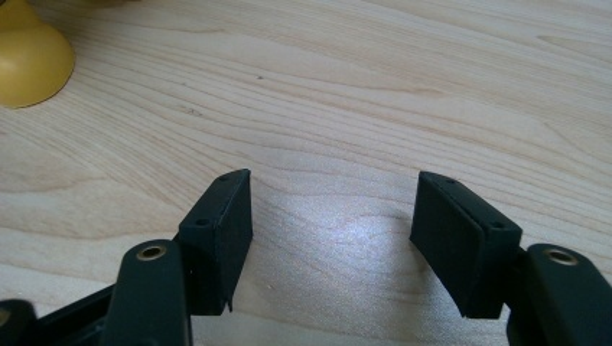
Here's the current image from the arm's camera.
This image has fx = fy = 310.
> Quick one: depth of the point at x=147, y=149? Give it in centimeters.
12.7 cm
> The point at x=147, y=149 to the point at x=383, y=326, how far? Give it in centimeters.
10.9 cm
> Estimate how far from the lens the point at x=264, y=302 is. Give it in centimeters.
9.8 cm
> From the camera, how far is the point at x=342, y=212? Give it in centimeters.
11.3 cm
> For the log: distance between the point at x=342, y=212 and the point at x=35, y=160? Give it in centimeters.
12.3 cm
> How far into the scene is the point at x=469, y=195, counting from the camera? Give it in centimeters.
7.7 cm
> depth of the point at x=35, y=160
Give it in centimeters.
12.4 cm
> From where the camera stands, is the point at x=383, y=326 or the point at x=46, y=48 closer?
the point at x=383, y=326
